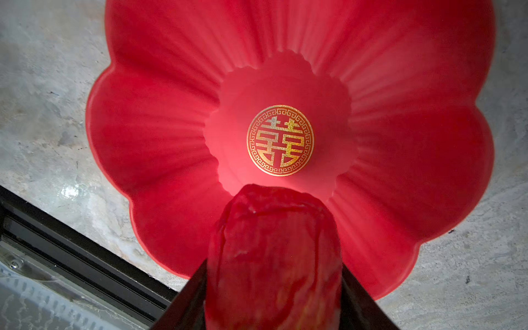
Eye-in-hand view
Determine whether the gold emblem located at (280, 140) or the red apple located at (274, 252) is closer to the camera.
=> I'd say the red apple.
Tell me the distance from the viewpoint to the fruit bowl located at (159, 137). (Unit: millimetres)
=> 151 millimetres from the camera.
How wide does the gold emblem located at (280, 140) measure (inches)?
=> 2.4 inches, roughly.
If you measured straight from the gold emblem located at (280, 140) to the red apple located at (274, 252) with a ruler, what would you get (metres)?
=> Roughly 0.117 metres in a straight line.
